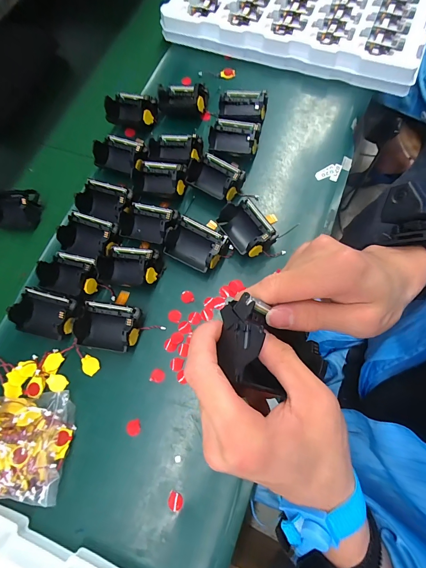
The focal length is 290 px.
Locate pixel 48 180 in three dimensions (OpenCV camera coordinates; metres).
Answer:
(-0.265, -0.166, 0.475)

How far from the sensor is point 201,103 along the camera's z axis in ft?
1.50

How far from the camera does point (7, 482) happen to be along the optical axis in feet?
0.98

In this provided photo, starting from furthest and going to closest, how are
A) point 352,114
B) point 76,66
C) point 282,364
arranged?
point 76,66 → point 352,114 → point 282,364

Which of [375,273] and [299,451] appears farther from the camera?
[375,273]

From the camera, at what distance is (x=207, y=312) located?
375 millimetres

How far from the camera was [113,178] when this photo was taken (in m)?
0.44

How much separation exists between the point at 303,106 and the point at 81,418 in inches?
21.53

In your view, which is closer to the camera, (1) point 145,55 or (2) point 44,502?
(2) point 44,502

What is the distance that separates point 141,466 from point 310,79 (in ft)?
2.02

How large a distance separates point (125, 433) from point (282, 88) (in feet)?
1.85

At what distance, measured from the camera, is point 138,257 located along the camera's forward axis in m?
0.39

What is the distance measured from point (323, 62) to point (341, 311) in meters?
0.47

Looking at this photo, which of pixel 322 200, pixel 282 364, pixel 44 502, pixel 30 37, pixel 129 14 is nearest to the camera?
pixel 282 364

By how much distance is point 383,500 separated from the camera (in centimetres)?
26.0

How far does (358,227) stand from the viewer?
0.67 meters

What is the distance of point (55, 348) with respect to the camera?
0.37m

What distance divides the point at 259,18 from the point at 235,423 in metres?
0.62

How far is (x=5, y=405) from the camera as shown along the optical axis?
0.34 m

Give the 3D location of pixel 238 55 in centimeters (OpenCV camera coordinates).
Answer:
(4.5, -39.7, 51.2)

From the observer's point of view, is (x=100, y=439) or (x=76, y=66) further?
(x=76, y=66)

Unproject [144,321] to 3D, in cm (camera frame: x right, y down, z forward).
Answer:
(-8.7, 4.7, 37.6)

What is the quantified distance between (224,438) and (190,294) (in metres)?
0.25
